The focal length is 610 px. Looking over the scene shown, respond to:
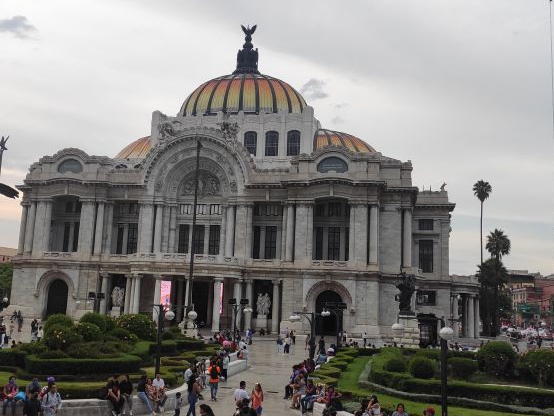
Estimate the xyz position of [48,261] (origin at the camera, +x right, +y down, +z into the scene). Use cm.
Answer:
(-2518, 594, 6599)

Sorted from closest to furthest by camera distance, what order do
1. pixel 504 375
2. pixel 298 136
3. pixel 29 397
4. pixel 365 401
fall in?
pixel 29 397 → pixel 365 401 → pixel 504 375 → pixel 298 136

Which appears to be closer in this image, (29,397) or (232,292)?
(29,397)

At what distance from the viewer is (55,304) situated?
6738 cm

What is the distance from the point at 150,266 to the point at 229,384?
33867mm

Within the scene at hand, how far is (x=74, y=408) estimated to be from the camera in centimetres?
1900

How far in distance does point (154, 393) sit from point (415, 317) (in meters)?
31.0

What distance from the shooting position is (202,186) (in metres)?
67.4

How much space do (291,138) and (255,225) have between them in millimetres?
13650

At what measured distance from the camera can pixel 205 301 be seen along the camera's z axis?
66.0 meters

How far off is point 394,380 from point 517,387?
190 inches

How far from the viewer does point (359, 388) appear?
2769 centimetres

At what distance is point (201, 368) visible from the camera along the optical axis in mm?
27183

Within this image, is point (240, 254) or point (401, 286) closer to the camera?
point (401, 286)

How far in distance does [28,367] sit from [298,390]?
35.0 feet

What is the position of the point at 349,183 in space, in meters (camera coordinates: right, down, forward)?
(7.18, -2.51, 61.89)

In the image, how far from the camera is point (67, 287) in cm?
6718

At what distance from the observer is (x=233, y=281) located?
61522 mm

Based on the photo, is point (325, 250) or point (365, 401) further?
point (325, 250)

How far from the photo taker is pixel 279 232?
65.7m

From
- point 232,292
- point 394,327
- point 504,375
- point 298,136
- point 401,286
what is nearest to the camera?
point 504,375

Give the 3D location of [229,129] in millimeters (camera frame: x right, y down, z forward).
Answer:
(-5176, -8578, 66315)

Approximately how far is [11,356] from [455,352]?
23.7 meters
